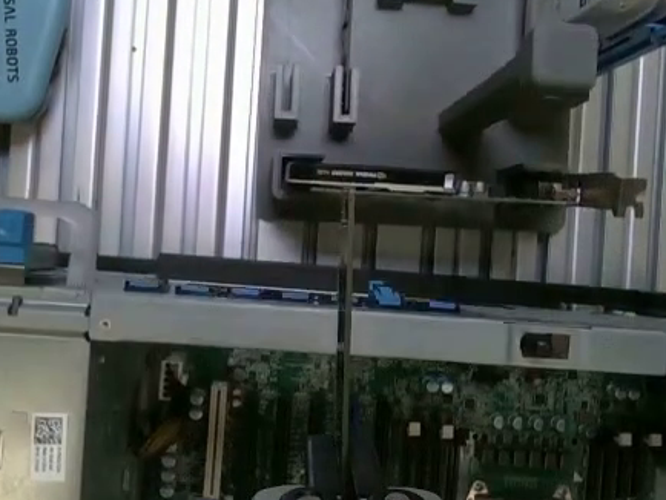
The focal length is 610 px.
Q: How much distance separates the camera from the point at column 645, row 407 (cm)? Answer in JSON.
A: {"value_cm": 40.6}
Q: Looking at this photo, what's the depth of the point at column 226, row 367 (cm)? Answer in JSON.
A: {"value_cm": 36.9}
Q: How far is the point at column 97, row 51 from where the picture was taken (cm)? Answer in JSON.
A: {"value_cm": 38.2}
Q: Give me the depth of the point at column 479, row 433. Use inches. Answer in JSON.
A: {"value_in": 15.4}
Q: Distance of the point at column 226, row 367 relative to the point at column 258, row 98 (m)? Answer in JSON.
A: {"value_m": 0.174}
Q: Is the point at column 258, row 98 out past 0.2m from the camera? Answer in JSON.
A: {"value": true}
